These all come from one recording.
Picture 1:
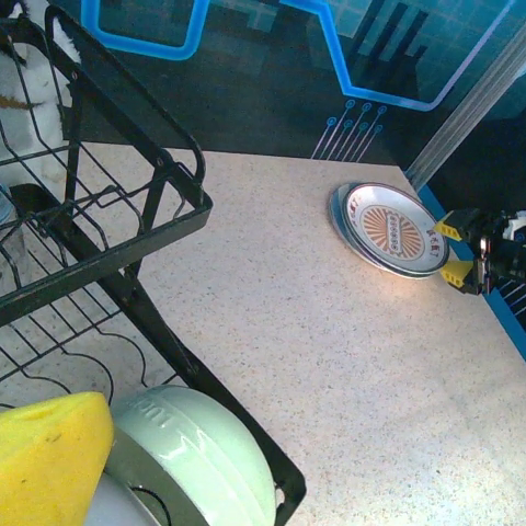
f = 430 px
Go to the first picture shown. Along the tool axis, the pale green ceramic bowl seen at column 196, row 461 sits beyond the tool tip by 4.1 in.
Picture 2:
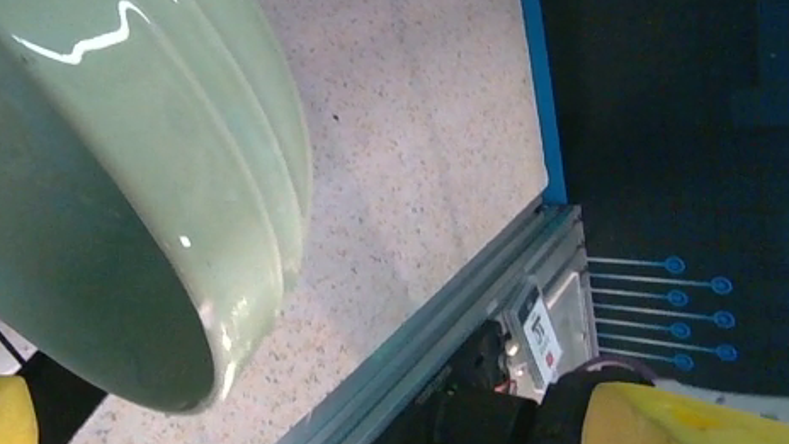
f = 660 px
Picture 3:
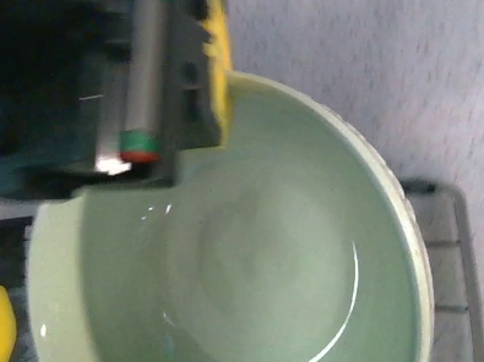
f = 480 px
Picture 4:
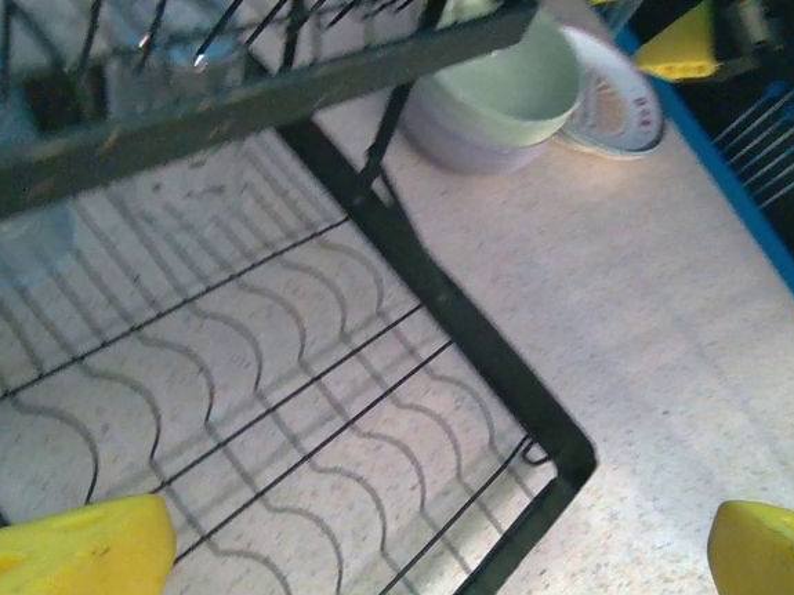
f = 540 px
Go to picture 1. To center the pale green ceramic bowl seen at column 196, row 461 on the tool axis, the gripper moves 2.9 in left and 5.9 in down.
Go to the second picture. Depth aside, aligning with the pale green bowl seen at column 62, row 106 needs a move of 1.4 in left and 1.5 in up.
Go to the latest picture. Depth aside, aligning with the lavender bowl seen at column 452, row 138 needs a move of 0.4 in right and 0.4 in up.
